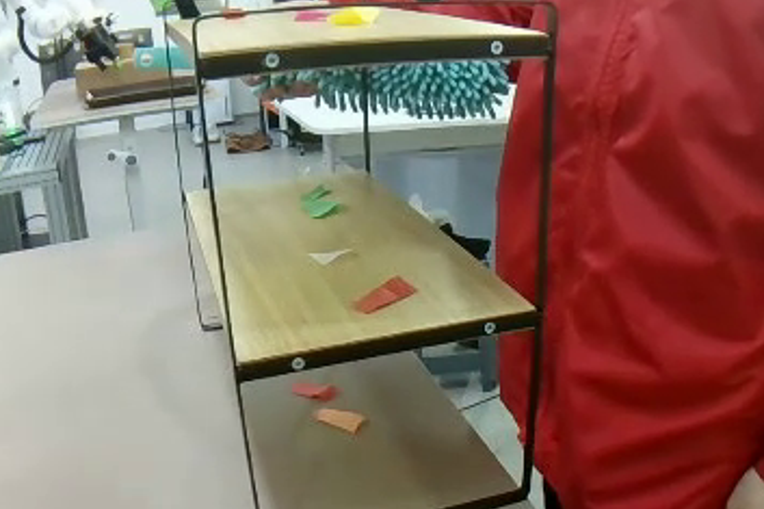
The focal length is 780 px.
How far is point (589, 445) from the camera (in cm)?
64.8
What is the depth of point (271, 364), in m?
0.467
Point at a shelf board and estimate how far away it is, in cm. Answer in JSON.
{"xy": [336, 490], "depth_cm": 60.9}
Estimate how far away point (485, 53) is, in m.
0.426
